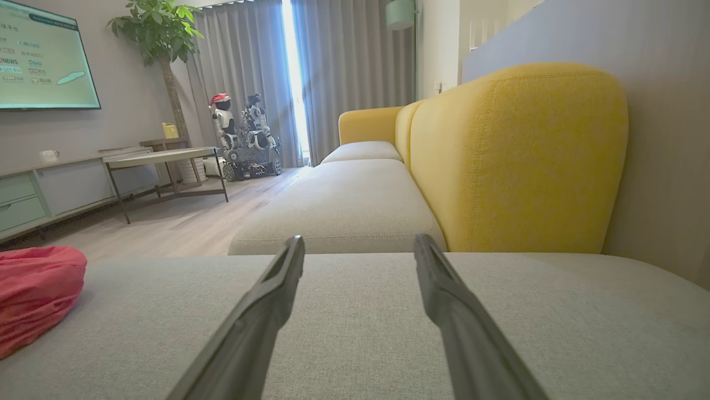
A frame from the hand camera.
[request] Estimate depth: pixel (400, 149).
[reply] 2061 mm
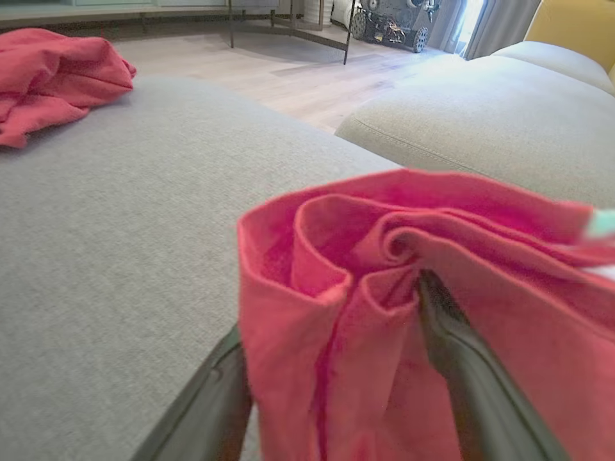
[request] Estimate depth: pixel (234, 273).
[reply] 190 mm
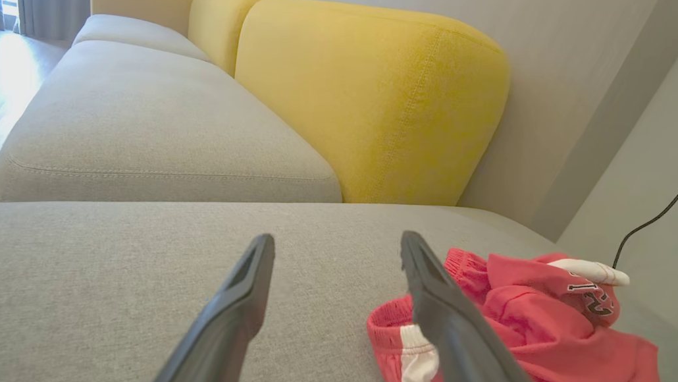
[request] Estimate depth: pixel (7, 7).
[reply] 2424 mm
